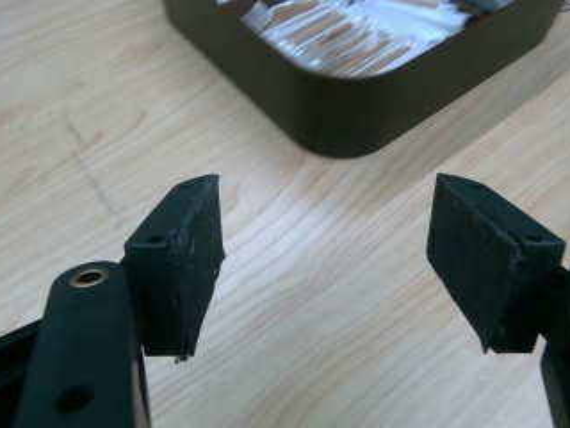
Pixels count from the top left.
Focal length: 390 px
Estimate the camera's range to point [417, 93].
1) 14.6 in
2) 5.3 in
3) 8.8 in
3
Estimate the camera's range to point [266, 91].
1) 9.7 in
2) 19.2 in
1
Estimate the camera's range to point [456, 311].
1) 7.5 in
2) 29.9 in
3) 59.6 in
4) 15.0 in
1
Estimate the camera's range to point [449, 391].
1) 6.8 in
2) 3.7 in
1
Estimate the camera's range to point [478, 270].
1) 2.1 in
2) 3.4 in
2
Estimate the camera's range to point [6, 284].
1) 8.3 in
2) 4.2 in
1
